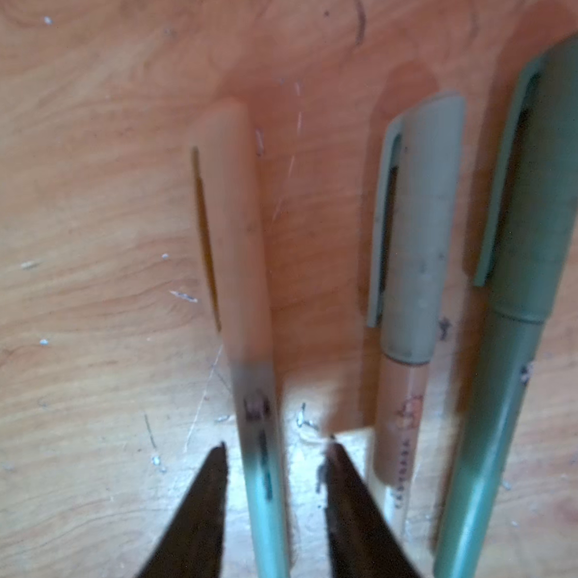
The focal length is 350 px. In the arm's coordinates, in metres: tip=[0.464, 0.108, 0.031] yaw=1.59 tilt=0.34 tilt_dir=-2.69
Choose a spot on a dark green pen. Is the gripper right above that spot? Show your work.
Dark green pen: at (564, 84)
Where the gripper would land: (281, 457)
Offset right in the picture ≈ 0.059 m
Offset up in the picture ≈ 0.089 m
Picture right, in the arm's axes = (cos(yaw), sin(yaw)) = (cos(1.59), sin(1.59)) = (-0.019, 1.000)
Picture up, in the arm's axes = (-sin(yaw), cos(yaw)) = (-1.000, -0.019)
Move = offset right · picture right + offset up · picture up = 0.059 · (-0.019, 1.000) + 0.089 · (-1.000, -0.019) = (-0.090, 0.057) m
New position = tip + move = (0.464, 0.108) + (-0.090, 0.057) = (0.374, 0.165) m
Length of the move = √((-0.090)² + 0.057²) = 0.107 m
Lined up (within 0.02 m)? 0.107 ≥ 0.02, so no
